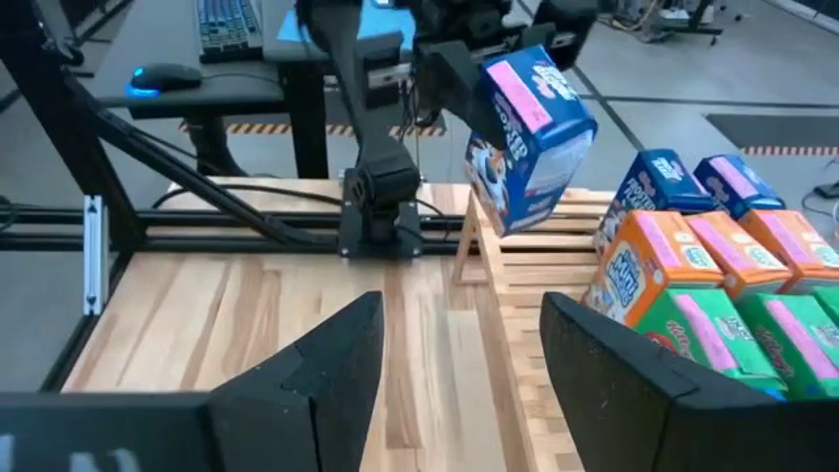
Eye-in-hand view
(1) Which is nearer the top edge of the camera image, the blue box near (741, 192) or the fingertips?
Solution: The blue box near (741, 192) is nearer the top of the camera image than the fingertips.
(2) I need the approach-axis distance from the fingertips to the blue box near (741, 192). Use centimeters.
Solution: 26.6 cm along the approach axis.
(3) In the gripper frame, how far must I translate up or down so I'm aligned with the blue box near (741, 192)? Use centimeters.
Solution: The gripper's vertical error to the blue box near (741, 192), expressed in its own frame, is 3.6 cm down.
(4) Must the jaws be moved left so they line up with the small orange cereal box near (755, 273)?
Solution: nope
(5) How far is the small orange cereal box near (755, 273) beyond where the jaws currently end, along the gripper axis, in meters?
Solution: 0.177 m more.
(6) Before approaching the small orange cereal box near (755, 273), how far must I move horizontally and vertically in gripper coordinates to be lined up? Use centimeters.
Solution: The gripper should go 22.5 cm to the right and 7.3 cm down.
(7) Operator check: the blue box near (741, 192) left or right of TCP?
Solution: For the blue box near (741, 192), it's right.
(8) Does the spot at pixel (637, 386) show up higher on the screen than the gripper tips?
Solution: Nope.
